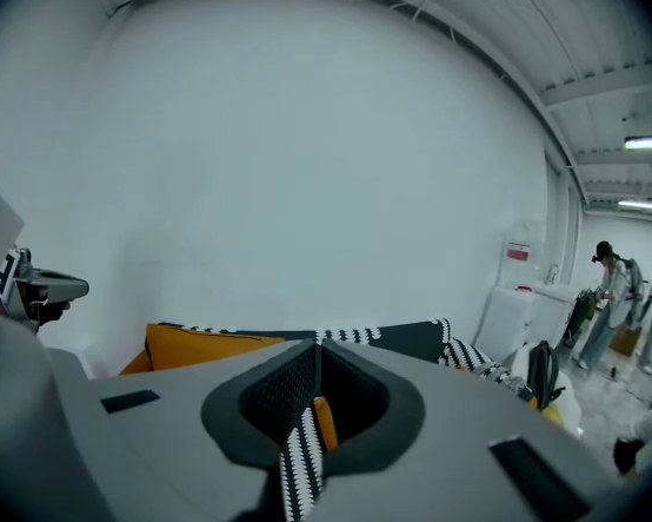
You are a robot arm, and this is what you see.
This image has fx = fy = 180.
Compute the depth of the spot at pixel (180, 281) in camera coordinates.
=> Around 59.0 cm
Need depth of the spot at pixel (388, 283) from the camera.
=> Around 77.9 cm
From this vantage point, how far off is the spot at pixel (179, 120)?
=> Around 45.6 cm
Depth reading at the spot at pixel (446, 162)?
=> Around 72.8 cm
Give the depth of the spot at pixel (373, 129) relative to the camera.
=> Around 62.9 cm
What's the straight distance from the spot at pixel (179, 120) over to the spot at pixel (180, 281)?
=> Around 65.8 cm
